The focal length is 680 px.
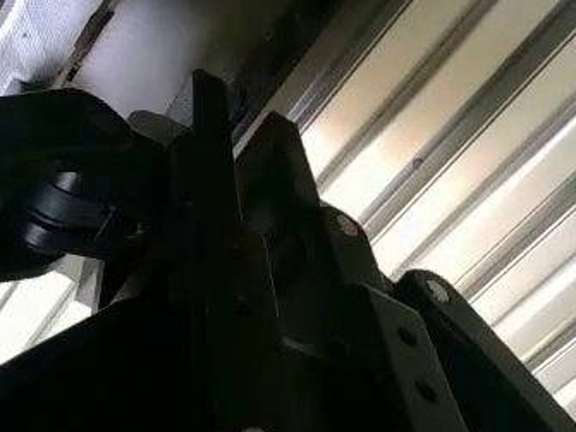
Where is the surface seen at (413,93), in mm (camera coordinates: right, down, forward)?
(32, -32, 178)

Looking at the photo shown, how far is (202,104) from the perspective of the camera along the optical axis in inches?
4.87

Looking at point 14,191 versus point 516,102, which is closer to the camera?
point 14,191

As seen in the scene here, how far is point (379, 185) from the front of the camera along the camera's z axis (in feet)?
0.634

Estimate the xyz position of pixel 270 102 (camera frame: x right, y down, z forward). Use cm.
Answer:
(-0.4, -2.9, 17.0)

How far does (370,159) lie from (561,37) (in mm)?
56

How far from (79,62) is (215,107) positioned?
5.1cm

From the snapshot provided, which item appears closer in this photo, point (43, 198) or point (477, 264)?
point (43, 198)

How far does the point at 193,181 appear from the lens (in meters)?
0.102

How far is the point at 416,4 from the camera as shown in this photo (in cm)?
16.5

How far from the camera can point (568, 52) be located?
6.96 inches

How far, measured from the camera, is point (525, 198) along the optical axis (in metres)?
0.201

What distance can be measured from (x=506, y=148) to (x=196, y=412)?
14.4cm

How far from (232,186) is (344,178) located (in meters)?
0.089

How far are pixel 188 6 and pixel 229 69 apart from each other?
19 millimetres

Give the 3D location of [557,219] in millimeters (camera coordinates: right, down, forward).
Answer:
(77, 0, 206)

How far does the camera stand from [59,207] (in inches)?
4.19

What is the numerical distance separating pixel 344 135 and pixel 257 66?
0.033 meters

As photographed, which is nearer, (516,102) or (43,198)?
(43,198)

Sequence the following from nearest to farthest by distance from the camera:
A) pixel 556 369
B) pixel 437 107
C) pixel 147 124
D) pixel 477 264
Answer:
pixel 147 124, pixel 437 107, pixel 477 264, pixel 556 369

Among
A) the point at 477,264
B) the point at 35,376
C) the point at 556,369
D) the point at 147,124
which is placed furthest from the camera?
the point at 556,369

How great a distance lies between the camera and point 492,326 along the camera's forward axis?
0.227 m

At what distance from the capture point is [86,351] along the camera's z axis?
0.078 metres
